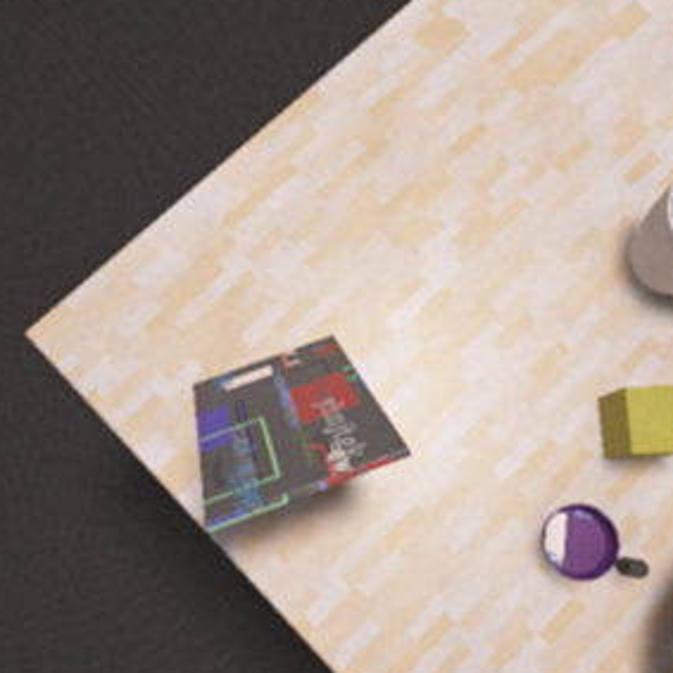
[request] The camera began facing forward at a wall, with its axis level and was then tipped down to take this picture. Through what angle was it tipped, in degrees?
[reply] 75°
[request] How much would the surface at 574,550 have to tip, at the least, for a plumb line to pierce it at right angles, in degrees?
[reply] 0°
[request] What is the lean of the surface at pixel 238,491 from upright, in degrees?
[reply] 37°
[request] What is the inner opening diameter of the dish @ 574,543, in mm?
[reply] 56 millimeters
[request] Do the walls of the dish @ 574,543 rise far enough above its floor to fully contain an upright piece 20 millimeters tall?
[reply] no
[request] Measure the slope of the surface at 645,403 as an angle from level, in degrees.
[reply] 0°
